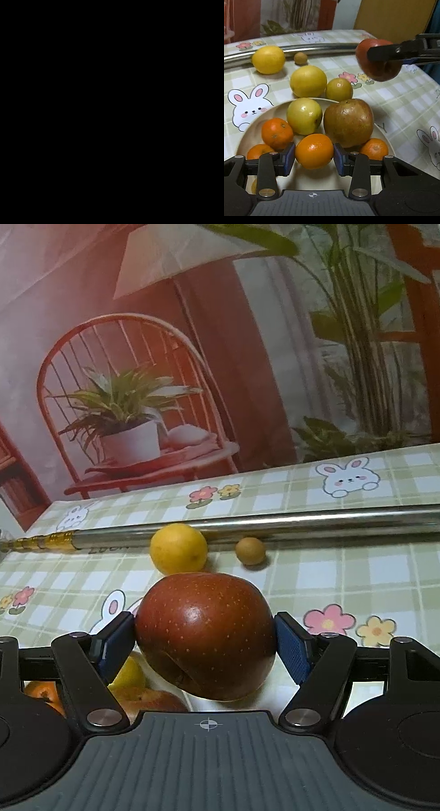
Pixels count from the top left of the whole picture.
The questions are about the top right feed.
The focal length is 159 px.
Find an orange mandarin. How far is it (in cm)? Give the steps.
Position in the image: (313, 151)
Endpoints: (310, 134), (317, 168)
Apparent span = √((317 - 310)² + (168 - 134)²) = 35 px
Real span ≈ 3.2 cm
Distance from the camera = focal length × real span / apparent span = 159 × 3.2 / 35 = 14.5 cm
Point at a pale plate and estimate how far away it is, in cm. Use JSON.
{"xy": [245, 136], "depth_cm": 16.8}
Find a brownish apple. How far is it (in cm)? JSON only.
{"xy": [348, 122], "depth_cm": 16.9}
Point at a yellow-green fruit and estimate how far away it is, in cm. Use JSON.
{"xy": [304, 115], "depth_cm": 18.1}
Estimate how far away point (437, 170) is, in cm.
19.5
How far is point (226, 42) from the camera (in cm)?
51.5
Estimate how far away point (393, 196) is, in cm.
5.1
